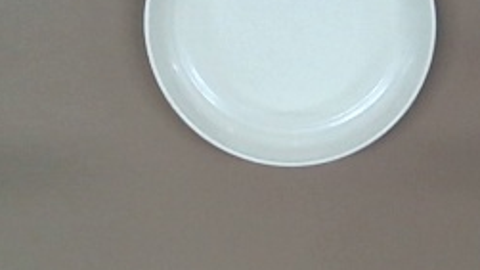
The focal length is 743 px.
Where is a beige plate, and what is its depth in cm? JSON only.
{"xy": [291, 23], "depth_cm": 52.4}
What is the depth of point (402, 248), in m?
0.57
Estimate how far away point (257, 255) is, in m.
0.57
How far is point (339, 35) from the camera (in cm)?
52.7
